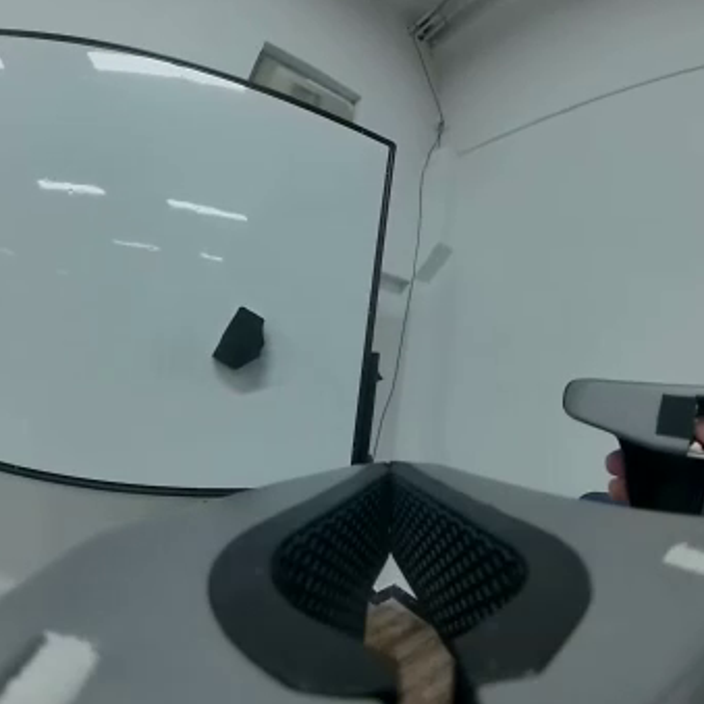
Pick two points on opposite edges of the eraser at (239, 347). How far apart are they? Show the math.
Real size ≈ 11.0 cm
Edge pixels: (230, 367), (257, 313)
Size in the image = √((257 − 230)² + (367 − 313)²) = 60 px
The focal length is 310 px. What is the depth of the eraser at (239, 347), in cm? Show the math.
Distance from the camera = focal length × real size ÷ size in the image = 310 × 11.0 ÷ 60 = 56.8 cm
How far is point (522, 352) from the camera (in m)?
1.068
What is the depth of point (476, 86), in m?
1.423
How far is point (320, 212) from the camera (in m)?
0.676
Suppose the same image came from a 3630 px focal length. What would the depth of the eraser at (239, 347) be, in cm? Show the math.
Distance from the camera = focal length × real size ÷ size in the image = 3630 × 11.0 ÷ 60 = 665.5 cm
